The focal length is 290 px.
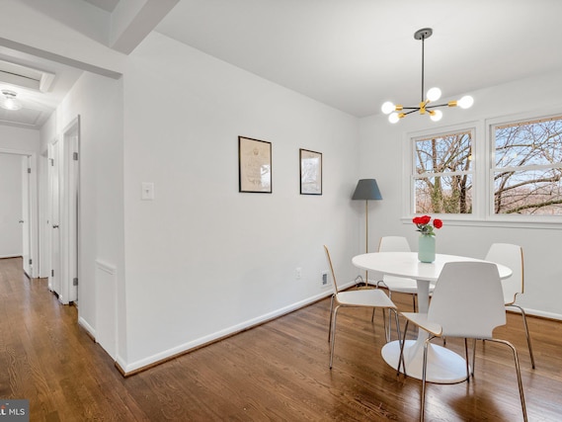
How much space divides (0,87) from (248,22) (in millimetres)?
2759

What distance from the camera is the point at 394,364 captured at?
2117 mm

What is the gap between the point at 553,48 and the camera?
2.51m

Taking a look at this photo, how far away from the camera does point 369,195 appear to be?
3.97m

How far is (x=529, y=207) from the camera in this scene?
3.23 m

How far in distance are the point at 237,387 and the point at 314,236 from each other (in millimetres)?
2021

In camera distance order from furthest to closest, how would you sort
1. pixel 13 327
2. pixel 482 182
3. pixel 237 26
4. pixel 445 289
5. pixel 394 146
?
pixel 394 146 → pixel 482 182 → pixel 13 327 → pixel 237 26 → pixel 445 289

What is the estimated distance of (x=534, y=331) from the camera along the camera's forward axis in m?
2.73

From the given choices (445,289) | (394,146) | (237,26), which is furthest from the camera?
(394,146)

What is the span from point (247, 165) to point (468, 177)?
2.73 m

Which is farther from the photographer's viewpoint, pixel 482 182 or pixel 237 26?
pixel 482 182

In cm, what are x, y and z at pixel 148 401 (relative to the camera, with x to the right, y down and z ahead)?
(-79, 114, 173)

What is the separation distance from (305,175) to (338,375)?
2.13 meters

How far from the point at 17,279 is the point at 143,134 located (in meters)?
4.40

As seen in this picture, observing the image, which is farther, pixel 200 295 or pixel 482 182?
pixel 482 182

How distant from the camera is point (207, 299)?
8.15ft

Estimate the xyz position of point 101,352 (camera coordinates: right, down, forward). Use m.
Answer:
(-1.44, 1.13, 2.30)

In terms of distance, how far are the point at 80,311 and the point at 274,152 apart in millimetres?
2523

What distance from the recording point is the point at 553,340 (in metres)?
2.55

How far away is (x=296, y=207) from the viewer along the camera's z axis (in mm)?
3335

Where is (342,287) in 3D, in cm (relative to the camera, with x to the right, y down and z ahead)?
(86, 107, 410)

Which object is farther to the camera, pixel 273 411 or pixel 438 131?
pixel 438 131

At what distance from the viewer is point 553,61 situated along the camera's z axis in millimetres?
2745
